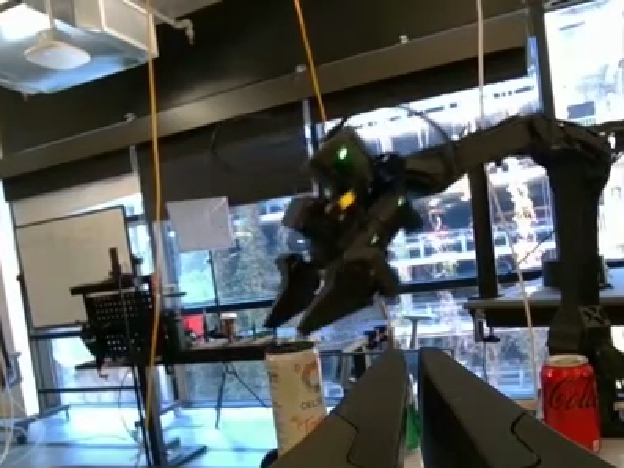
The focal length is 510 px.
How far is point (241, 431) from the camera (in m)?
3.568
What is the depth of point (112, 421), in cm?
379.1
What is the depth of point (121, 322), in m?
2.594
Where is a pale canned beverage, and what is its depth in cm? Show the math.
Location: (296, 402)
Edge pixels: (271, 398), (323, 390)
Span in pixels = √((323 − 271)² + (398 − 390)²) = 53 px
Physical span ≈ 5.3 cm
Depth = focal length × physical span ÷ span in pixels = 510 × 5.3 ÷ 53 = 51.0 cm
